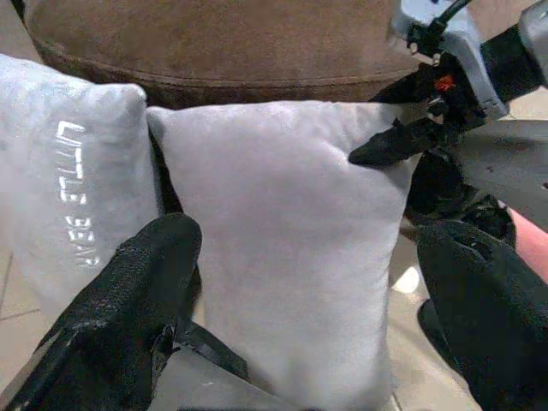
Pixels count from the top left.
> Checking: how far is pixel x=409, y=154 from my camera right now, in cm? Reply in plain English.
From the viewpoint of this photo, pixel x=409, y=154 is 29.7 centimetres away.
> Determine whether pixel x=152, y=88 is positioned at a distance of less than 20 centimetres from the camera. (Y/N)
N.
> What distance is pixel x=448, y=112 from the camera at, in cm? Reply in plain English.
The range from the camera to pixel x=448, y=112 is 26.9 centimetres.
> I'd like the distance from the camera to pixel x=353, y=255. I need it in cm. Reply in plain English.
From the viewpoint of this photo, pixel x=353, y=255 is 36.3 centimetres away.
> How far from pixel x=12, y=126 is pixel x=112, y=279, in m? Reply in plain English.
Pixel x=112, y=279 and pixel x=12, y=126 sit about 0.320 metres from each other.
